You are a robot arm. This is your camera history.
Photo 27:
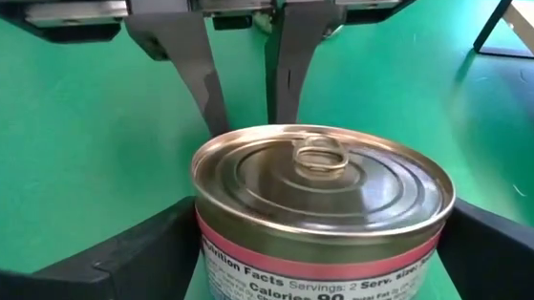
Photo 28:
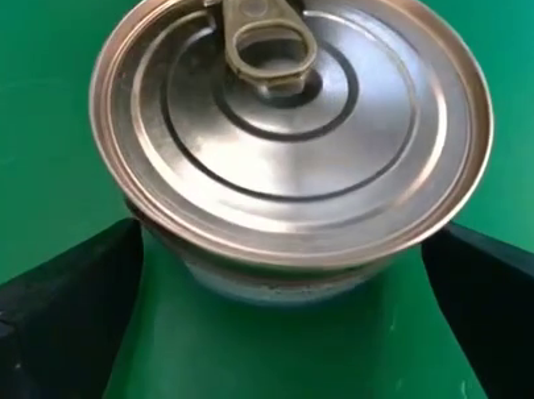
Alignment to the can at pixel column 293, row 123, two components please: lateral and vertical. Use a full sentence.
For a straight-on approach to the can at pixel column 293, row 123, shift the end effector 0.0 centimeters right and 3.1 centimeters up.
